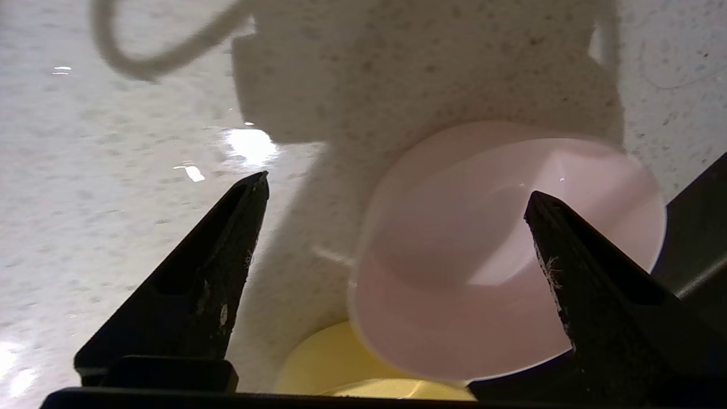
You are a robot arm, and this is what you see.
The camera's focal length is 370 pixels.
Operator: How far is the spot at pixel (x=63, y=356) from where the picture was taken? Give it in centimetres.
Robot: 21.0 cm
